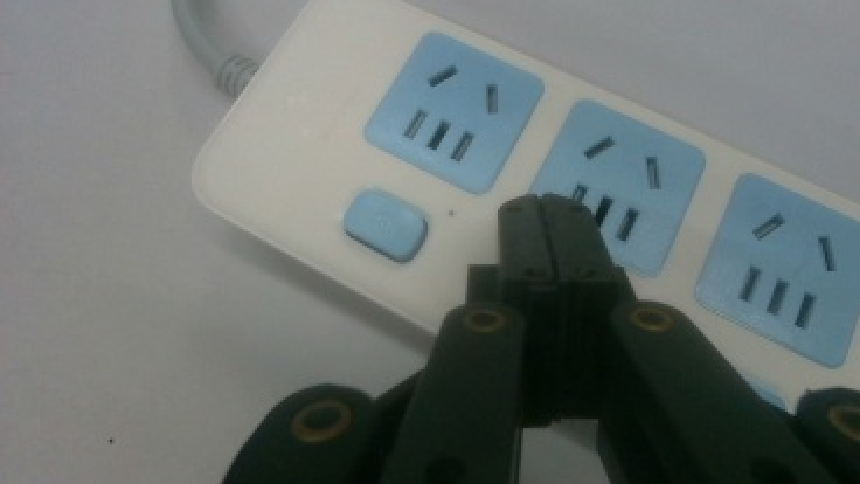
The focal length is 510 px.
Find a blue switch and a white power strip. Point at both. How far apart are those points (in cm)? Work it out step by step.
Blue switch: pixel (386, 225), depth ≈ 11.3 cm
White power strip: pixel (470, 242), depth ≈ 11.3 cm
Offset across the image ≈ 1.9 cm
Depth offset = 11.3 - 11.3 = 0.0 cm
Straight-line distance = √(offset across the image² + depth offset²) = √(1.9² + 0.0²) = 1.9 cm
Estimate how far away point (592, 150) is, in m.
0.119
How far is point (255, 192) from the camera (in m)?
0.117
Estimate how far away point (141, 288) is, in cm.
14.0
